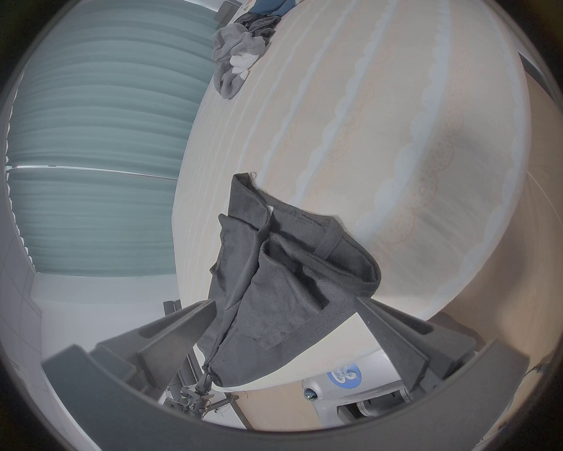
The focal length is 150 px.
larger camera distance pixel (326, 142) or pixel (252, 94)	Pixel (252, 94).
pixel (158, 211) to pixel (252, 94) straight line	182.1 centimetres.
pixel (348, 314) range from camera	9.7 centimetres.
pixel (228, 288) camera depth	24.6 centimetres.
sensor-to-pixel (158, 211) distance	145.3 centimetres.
depth of pixel (310, 223)	13.6 centimetres.
